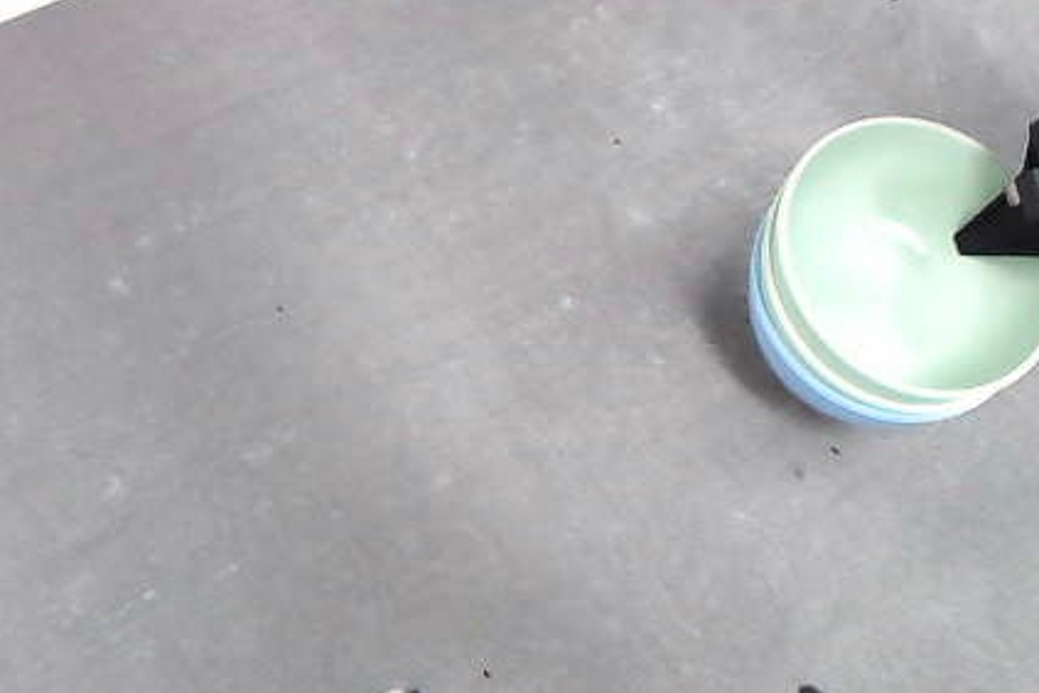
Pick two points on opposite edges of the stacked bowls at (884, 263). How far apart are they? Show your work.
Actual size ≈ 14.6 cm
Edges: (817, 143), (966, 408)
Size in pixels = √((966 - 817)² + (408 - 143)²) = 304 px
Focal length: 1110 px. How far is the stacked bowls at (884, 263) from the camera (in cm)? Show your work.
Distance = focal length × actual size / size in pixels = 1110 × 14.6 / 304 = 53.3 cm
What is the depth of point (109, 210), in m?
0.64
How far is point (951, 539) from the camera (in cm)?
57.0
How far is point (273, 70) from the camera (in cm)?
69.3
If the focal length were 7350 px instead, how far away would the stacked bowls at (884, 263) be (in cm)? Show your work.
Distance = focal length × actual size / size in pixels = 7350 × 14.6 / 304 = 353.0 cm
